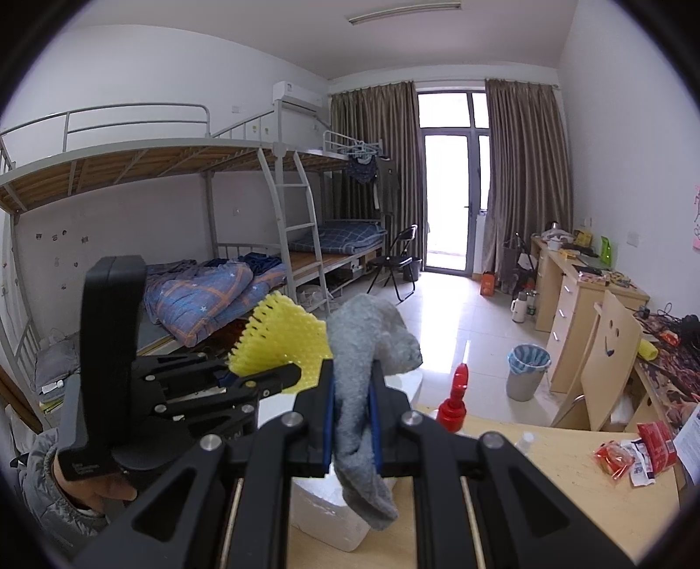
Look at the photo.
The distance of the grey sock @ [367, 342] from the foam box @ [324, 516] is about 0.17 metres.
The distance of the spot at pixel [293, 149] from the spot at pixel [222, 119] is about 1.14 metres.
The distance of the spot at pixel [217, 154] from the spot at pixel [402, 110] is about 2.59 metres.
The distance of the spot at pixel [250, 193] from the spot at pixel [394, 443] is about 3.00 metres.
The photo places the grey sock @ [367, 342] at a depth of 0.11 metres.
